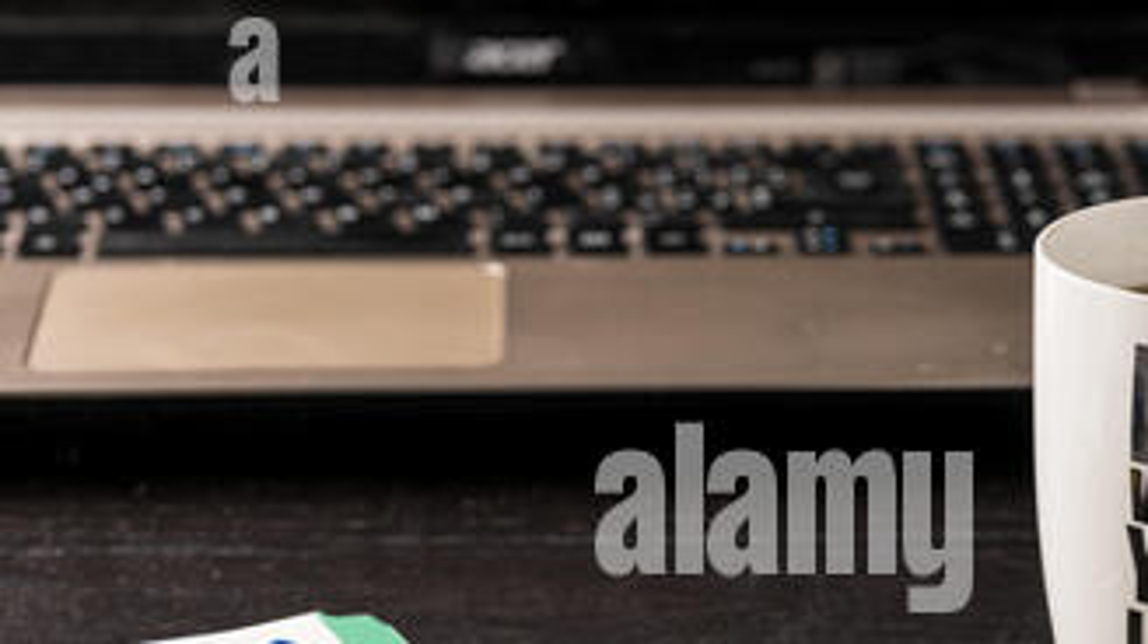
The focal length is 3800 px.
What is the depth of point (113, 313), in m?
0.886
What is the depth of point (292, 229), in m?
0.936
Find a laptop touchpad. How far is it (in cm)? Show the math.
Pixel: (271, 316)
Edge pixels: (40, 323), (505, 313)
Apparent size = sqrt((505 - 40)**2 + (323 - 313)**2) = 465 px
Real size ~ 10.9 cm
Depth = focal length * real size / apparent size = 3800 * 10.9 / 465 = 89.1 cm
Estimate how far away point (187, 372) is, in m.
0.863
